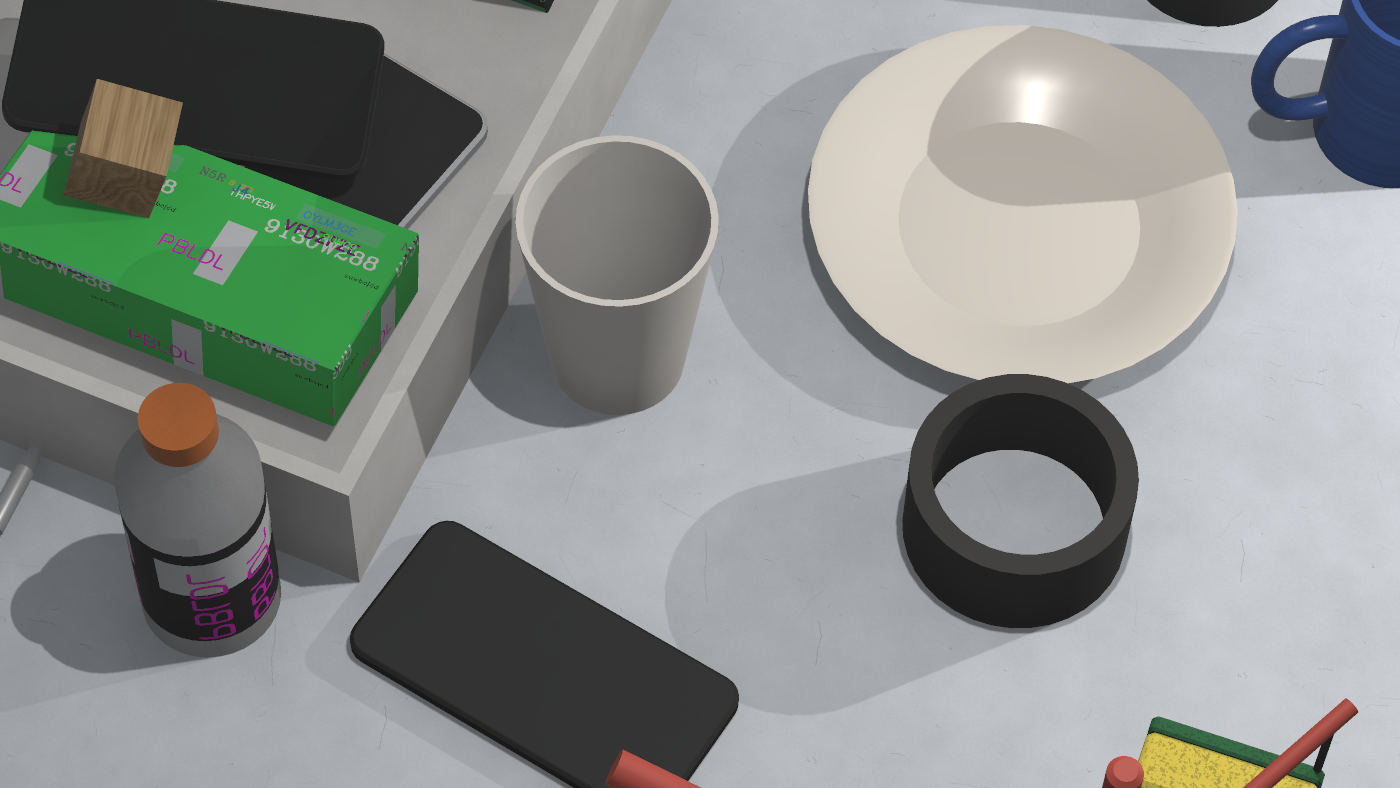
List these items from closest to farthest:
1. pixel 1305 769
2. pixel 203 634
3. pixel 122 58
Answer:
pixel 1305 769 → pixel 203 634 → pixel 122 58

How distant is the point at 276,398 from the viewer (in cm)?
170.1

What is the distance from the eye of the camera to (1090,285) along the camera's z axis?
175.5cm

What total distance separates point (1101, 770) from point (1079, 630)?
0.064 meters

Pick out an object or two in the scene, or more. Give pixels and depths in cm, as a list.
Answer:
- block [123,148]: 167.8 cm
- bottle [197,525]: 157.1 cm

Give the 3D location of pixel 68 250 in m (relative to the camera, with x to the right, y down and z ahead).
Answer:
(-0.265, -0.060, 1.697)

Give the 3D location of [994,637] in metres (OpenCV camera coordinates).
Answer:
(0.122, 0.101, 1.673)

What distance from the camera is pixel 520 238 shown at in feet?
5.377

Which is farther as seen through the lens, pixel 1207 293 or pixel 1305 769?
pixel 1207 293

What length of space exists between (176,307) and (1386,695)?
52.6cm

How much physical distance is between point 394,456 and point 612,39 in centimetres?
22.1

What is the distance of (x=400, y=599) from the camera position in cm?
166.8

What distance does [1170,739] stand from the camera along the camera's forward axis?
1416 millimetres

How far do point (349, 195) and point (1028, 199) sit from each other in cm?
29.8

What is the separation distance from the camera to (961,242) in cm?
176.5

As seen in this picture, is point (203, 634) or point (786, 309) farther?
point (786, 309)

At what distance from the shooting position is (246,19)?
1765 mm

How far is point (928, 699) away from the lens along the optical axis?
5.440 feet
